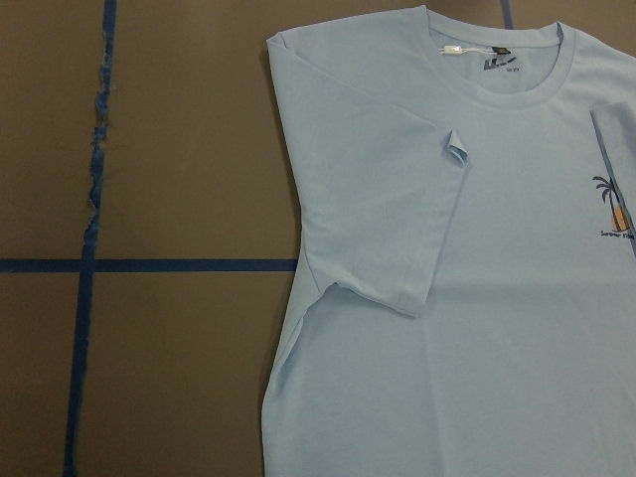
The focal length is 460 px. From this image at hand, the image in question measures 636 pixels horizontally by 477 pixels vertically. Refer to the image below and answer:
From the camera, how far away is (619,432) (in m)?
0.391

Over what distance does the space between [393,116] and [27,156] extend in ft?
1.006

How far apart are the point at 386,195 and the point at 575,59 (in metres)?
0.287

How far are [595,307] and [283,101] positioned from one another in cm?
33.8

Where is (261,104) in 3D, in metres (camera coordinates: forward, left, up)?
(0.407, 0.050, 0.120)

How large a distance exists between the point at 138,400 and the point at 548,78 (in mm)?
492

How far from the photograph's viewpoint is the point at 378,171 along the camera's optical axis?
413 millimetres

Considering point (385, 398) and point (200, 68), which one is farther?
point (200, 68)

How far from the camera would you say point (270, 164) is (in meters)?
0.394

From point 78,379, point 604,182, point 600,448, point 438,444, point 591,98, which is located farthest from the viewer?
point 591,98

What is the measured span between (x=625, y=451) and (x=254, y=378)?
319mm

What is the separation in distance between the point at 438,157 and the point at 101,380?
33.3 cm

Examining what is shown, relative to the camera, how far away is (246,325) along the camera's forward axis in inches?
13.93

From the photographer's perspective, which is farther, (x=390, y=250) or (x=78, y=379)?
(x=390, y=250)

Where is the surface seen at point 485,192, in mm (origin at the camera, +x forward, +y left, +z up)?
(429, -155, 45)

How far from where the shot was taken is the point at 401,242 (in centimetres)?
39.8

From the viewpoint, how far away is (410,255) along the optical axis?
1.299 feet

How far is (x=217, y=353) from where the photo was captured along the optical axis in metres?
0.344

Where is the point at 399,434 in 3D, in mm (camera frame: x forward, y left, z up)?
(354, -62, -148)

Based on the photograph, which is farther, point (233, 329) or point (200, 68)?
point (200, 68)

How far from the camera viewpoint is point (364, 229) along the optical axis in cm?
39.4

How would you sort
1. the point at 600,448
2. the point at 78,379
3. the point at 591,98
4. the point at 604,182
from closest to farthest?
the point at 78,379 < the point at 600,448 < the point at 604,182 < the point at 591,98

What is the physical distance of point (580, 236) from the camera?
1.437 feet
